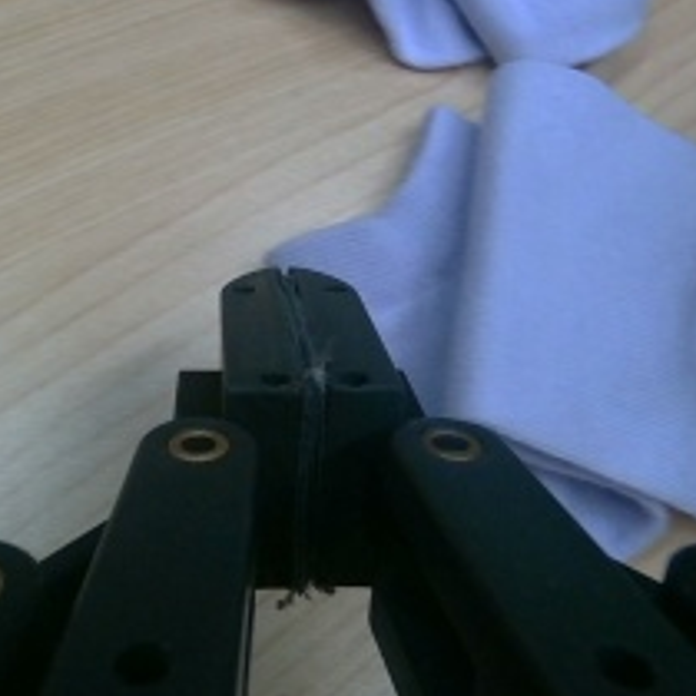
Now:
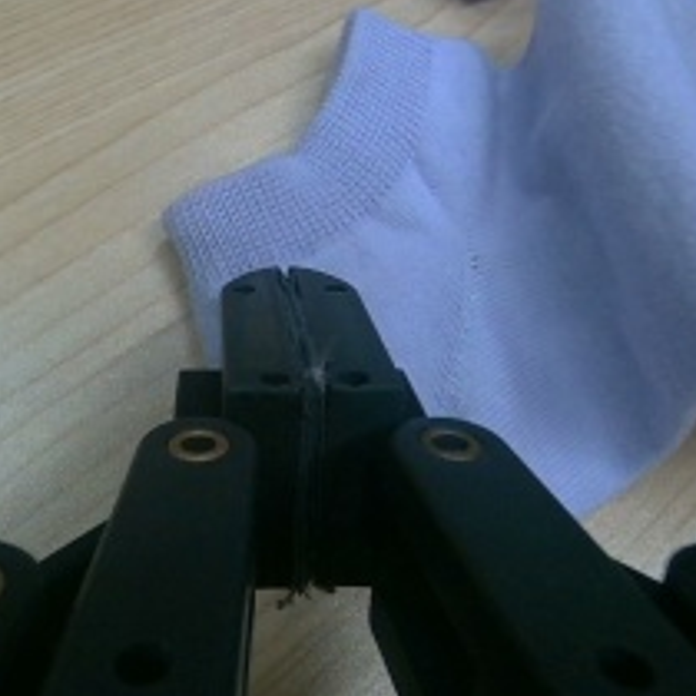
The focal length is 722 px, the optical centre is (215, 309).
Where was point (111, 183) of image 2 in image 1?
[197, 243]
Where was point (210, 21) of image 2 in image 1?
[283, 101]
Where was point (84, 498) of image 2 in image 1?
hidden
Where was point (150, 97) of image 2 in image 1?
[231, 168]
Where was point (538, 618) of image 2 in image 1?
on the gripper
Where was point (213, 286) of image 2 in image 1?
hidden
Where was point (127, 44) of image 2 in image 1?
[210, 120]
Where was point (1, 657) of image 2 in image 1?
on the gripper
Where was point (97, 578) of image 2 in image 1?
on the gripper
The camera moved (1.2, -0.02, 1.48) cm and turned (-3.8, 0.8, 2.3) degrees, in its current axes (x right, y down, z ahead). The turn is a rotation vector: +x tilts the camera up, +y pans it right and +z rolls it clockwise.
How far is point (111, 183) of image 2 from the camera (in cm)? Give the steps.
In image 1: (197, 243)
Lens distortion: small
With the camera's turn undone = (197, 243) rotated by (3.8, -0.8, -2.3) degrees = (183, 195)
Shift in x = 183 - 111 = 72 px
Pixels from centre = 183 - 215 = -32 px
Depth = (focal length · move right - pixels from centre · move ahead) / shift = (722 · 1.2 - (-32) · 1.48) / 72 = (866.4 - (-47.36)) / 72 = 913.76 / 72 = 12.7 cm
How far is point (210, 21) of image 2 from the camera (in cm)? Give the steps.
In image 1: (283, 101)
Lens distortion: small
With the camera's turn undone = (283, 101) rotated by (3.8, -0.8, -2.3) degrees = (265, 46)
Shift in x = 265 - 210 = 55 px
Pixels from centre = 265 - 215 = 50 px
Depth = (focal length · move right - pixels from centre · move ahead) / shift = (722 · 1.2 - 50 · 1.48) / 55 = (866.4 - 74) / 55 = 792.4 / 55 = 14.4 cm
